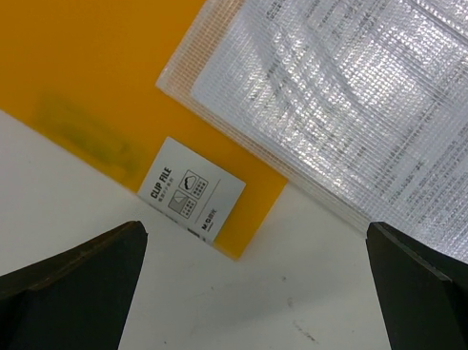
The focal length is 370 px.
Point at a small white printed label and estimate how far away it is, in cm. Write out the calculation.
Pixel: (185, 185)
Opposite edges: (151, 167), (227, 214)
Size in the image = sqrt((227 - 151)**2 + (214 - 167)**2) = 89 px
Actual size ~ 6.9 cm
Depth = focal length * actual size / size in the image = 370 * 6.9 / 89 = 28.7 cm
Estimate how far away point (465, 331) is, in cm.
7.6
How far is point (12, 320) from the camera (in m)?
0.07
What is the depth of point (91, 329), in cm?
10.7
